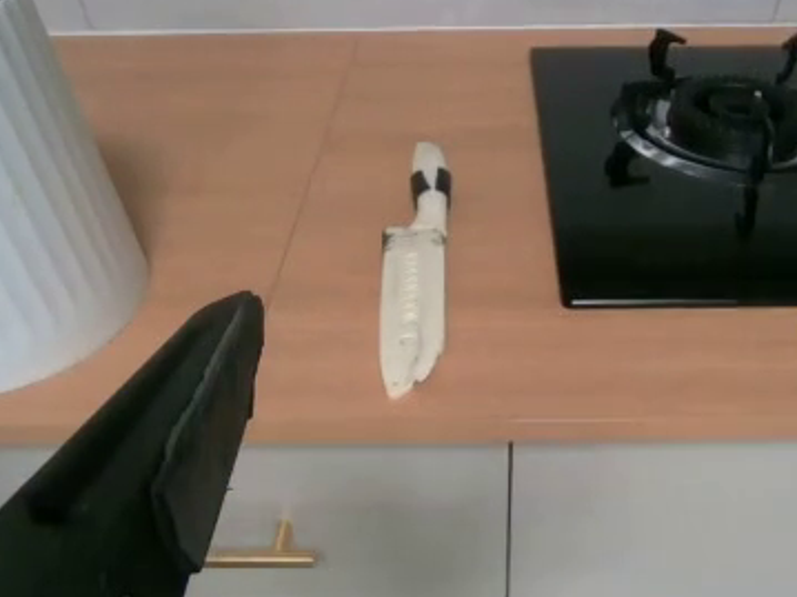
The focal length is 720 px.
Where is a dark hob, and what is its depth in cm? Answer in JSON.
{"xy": [771, 174], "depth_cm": 51.6}
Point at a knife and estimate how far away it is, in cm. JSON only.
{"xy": [411, 276], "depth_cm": 43.0}
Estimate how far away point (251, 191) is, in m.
0.515
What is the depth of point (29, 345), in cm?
40.6
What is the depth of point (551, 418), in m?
0.378
